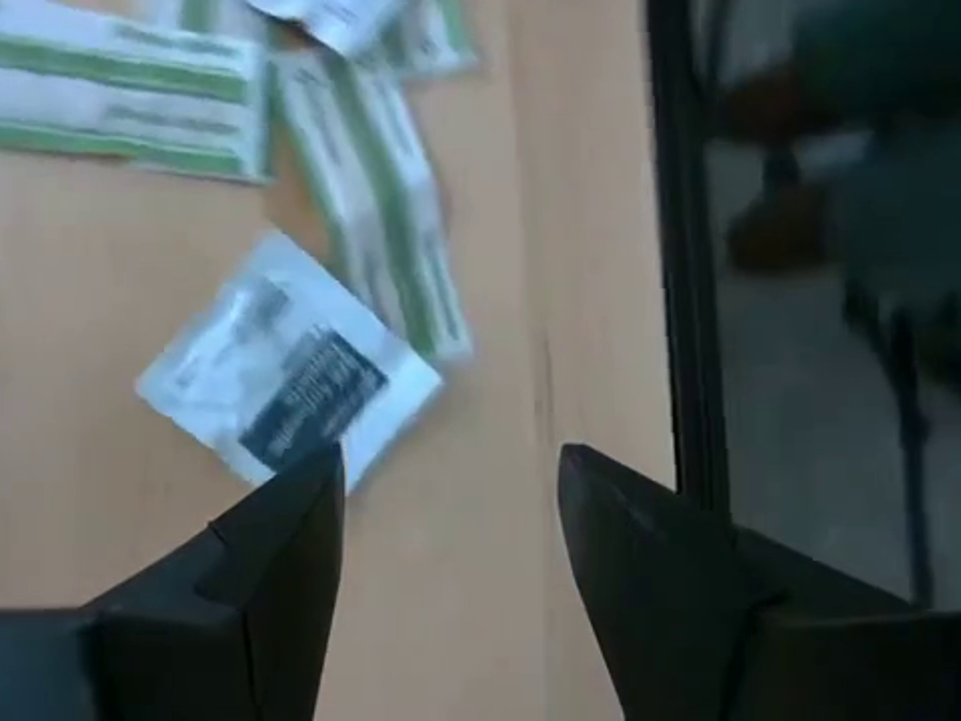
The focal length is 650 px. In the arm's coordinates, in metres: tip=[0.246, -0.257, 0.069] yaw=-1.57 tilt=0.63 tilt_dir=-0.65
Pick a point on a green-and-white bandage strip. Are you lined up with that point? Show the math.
Green-and-white bandage strip: pixel (353, 133)
Where the gripper would land if lowered vertically: (342, 471)
Gap right in the image ≈ -0.002 m
Gap up in the image ≈ 0.087 m
Image right, in the arm's axes = (cos(yaw), sin(yaw)) = (cos(-1.57), sin(-1.57)) = (0.001, -1.000)
Image up, in the arm's axes = (-sin(yaw), cos(yaw)) = (1.000, 0.001)
Move = gap right * image right + gap up * image up = -0.002 * (0.001, -1.000) + 0.087 * (1.000, 0.001) = (0.087, 0.002) m
Goal = tip + move = (0.246, -0.257) + (0.087, 0.002) = (0.333, -0.255) m
Length of the move = sqrt(0.087^2 + 0.002^2) = 0.087 m
Lined up (within 0.02 m)? 0.087 >= 0.02, so no
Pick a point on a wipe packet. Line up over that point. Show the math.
Wipe packet: pixel (283, 377)
Where the gripper would land if lowered vertically: (342, 471)
Gap right in the image ≈ -0.017 m
Gap up in the image ≈ 0.023 m
Image right, in the arm's axes = (cos(yaw), sin(yaw)) = (cos(-1.57), sin(-1.57)) = (0.001, -1.000)
Image up, in the arm's axes = (-sin(yaw), cos(yaw)) = (1.000, 0.001)
Move = gap right * image right + gap up * image up = -0.017 * (0.001, -1.000) + 0.023 * (1.000, 0.001) = (0.023, 0.017) m
Goal = tip + move = (0.246, -0.257) + (0.023, 0.017) = (0.269, -0.240) m
Length of the move = sqrt(0.023^2 + 0.017^2) = 0.029 m
Lined up to begin with (within 0.02 m)? 0.029 >= 0.02, so no
